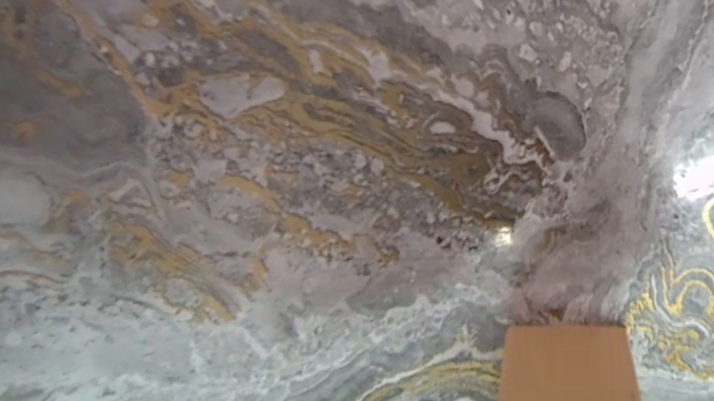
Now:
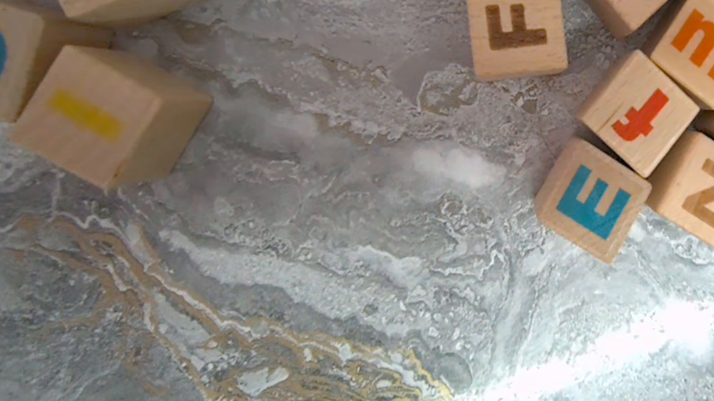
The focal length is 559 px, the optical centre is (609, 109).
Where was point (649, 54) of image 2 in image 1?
out of view
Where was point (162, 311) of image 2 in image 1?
out of view
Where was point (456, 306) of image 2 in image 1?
[568, 13]
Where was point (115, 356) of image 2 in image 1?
out of view
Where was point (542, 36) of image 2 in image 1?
out of view
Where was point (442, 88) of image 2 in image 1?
out of view
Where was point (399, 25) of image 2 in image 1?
out of view
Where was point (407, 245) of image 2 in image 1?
out of view
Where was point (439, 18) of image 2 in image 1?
out of view
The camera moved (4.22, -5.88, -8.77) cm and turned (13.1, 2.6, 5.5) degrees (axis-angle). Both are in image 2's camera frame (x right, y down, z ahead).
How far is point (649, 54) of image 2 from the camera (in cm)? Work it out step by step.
In image 1: out of view, so can't triangulate
Estimated depth ≈ 19.1 cm
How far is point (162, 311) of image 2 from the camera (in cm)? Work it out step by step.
In image 1: out of view, so can't triangulate
Estimated depth ≈ 19.0 cm
